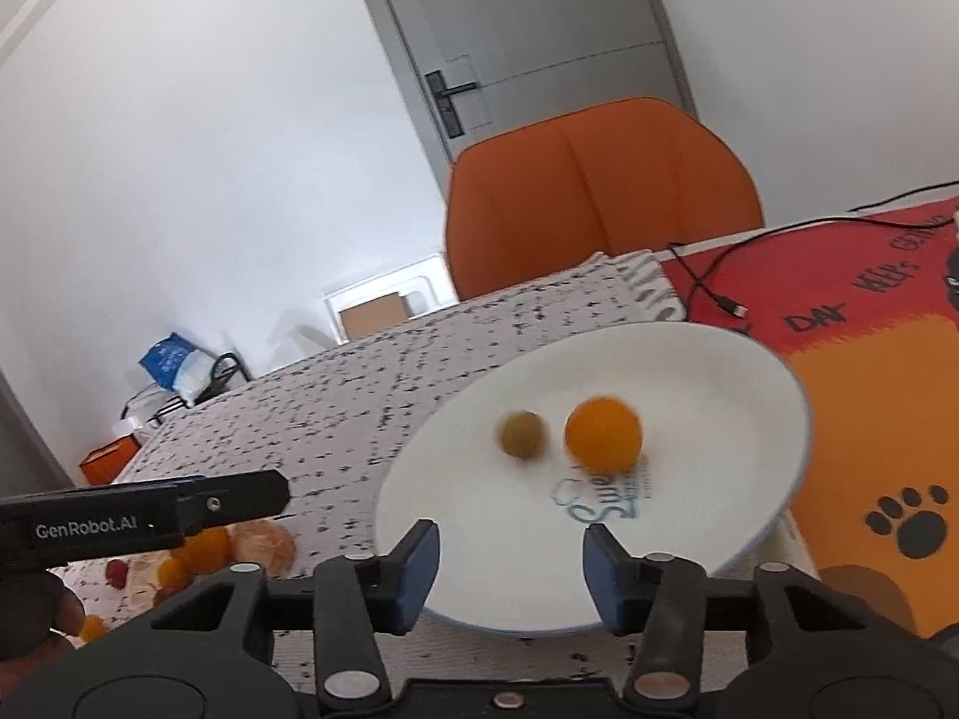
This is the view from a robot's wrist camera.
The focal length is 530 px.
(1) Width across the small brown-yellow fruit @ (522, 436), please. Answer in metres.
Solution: 0.027 m
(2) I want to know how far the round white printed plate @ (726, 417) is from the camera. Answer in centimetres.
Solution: 24.1 cm
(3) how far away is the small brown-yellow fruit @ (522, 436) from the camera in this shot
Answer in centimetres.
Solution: 28.0 cm
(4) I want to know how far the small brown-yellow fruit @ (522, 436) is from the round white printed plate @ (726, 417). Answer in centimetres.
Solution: 10.6 cm
